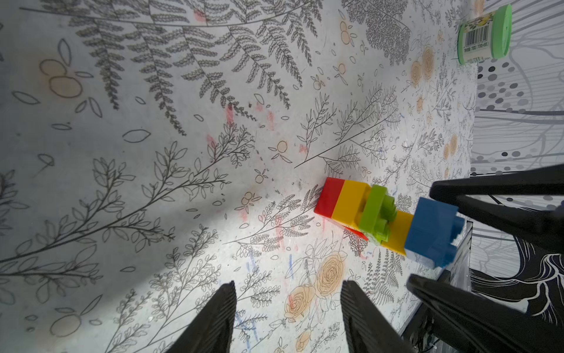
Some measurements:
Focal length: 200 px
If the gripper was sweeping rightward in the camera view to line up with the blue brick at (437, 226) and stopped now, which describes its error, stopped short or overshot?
stopped short

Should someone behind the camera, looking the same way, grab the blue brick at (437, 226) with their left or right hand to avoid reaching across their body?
right

